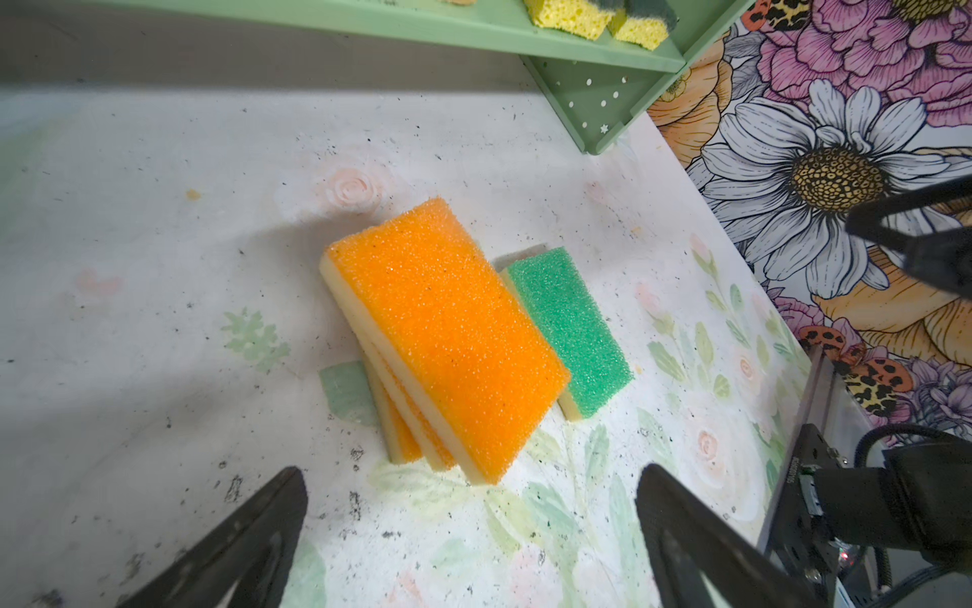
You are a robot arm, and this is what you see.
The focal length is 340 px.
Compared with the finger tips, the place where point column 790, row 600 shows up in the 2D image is lower.
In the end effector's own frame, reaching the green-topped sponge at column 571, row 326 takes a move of 7.8 centimeters right, 5.2 centimeters down and 16.3 centimeters forward.
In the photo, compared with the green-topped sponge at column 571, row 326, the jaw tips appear lower.
